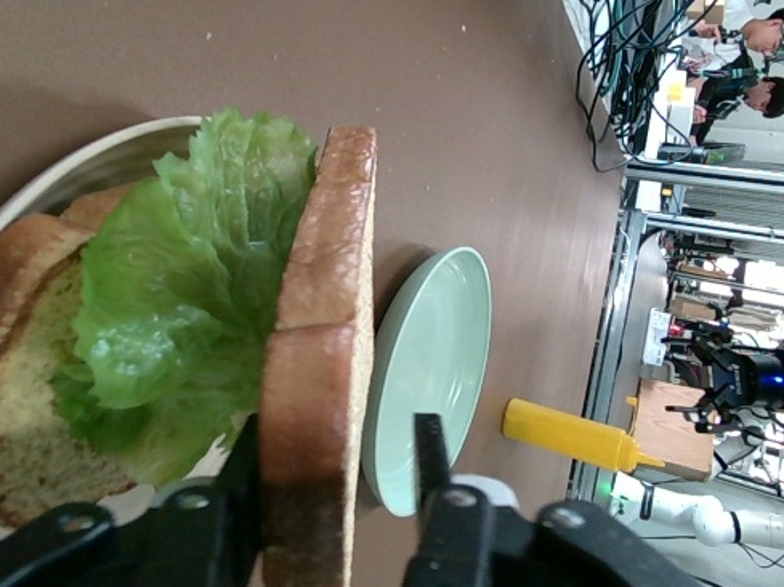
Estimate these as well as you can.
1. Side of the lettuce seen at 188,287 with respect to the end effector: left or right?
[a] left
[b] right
a
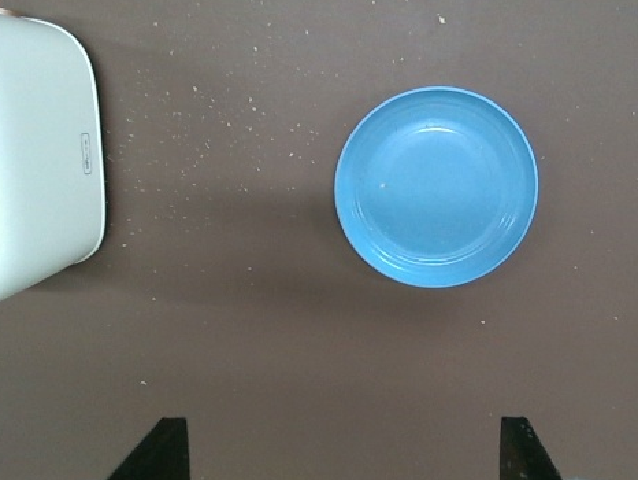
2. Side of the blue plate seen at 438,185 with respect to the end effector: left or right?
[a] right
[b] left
a
